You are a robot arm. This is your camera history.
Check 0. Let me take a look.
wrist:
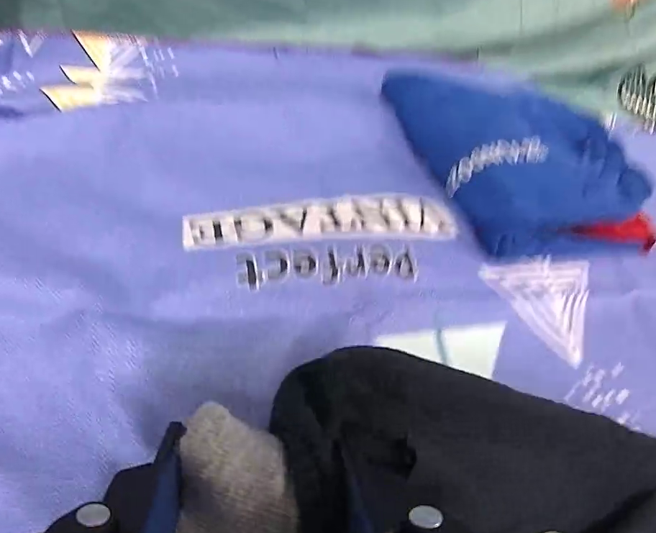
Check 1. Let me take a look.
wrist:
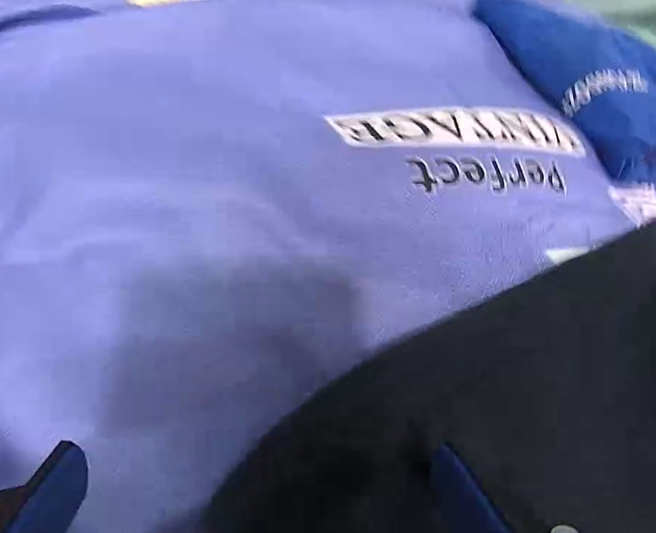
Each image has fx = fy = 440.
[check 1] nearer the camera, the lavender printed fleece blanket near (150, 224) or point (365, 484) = point (365, 484)
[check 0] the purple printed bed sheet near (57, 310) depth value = 19.9cm
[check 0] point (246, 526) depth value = 10.6cm
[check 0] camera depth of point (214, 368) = 20.1cm
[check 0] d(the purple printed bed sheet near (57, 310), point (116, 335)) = 3.8cm
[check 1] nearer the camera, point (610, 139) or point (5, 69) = point (5, 69)
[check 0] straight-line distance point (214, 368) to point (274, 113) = 21.4cm
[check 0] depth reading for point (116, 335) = 19.9cm
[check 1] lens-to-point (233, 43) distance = 23.9cm
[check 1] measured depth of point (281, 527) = 11.2cm
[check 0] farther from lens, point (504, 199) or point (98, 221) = point (504, 199)
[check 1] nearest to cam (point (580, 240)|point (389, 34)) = point (580, 240)
